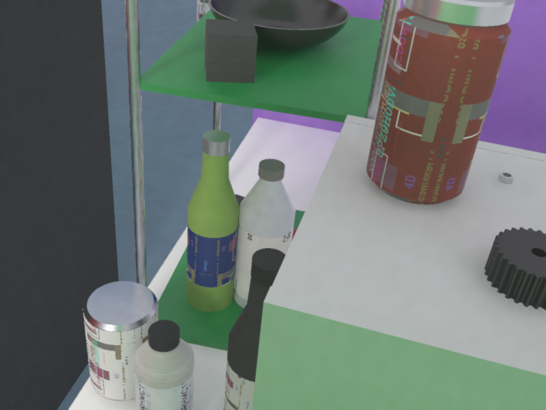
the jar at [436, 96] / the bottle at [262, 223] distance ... 360 mm
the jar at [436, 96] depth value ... 378 mm
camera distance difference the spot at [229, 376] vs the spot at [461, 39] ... 211 mm
